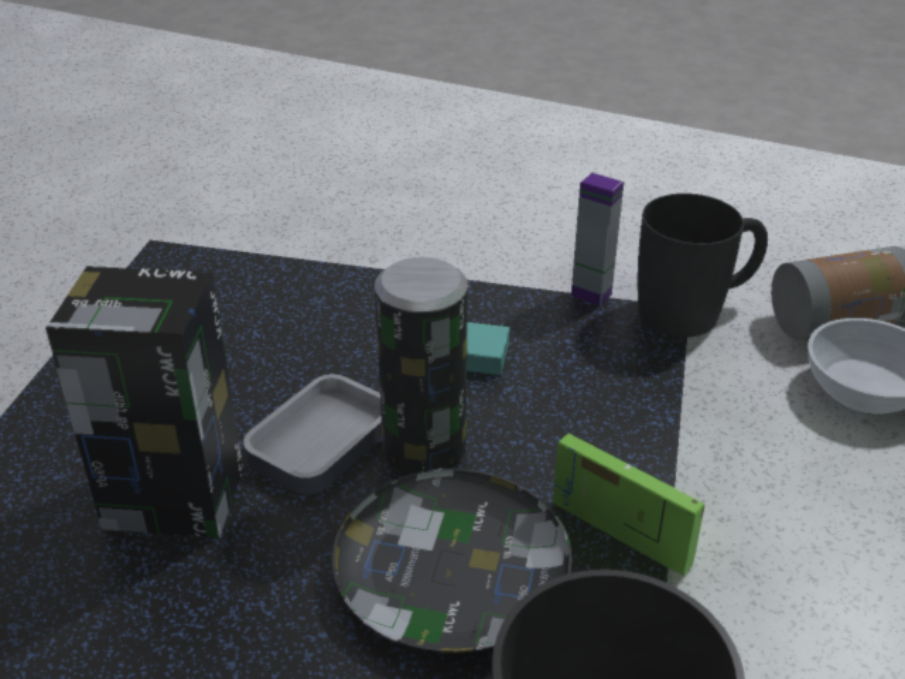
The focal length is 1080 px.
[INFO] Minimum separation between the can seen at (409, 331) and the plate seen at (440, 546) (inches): 0.2
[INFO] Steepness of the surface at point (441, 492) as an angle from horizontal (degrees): 24
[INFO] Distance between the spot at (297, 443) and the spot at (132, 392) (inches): 5.8
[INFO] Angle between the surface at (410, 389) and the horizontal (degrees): 90
